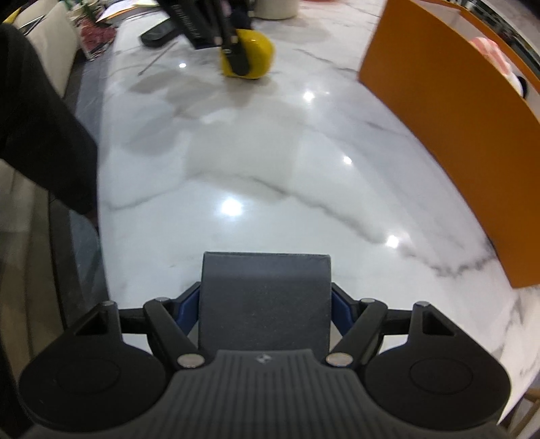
Along the camera's viewing axis, the surface at 360,27 is 272 mm out.
Of the dark grey block located at 265,300 and the surface at 356,97, the camera is farther from the surface at 356,97.
The distance between the lens and the surface at 112,324 is 65 mm.
The image puts the surface at 332,201 at a depth of 174 mm.
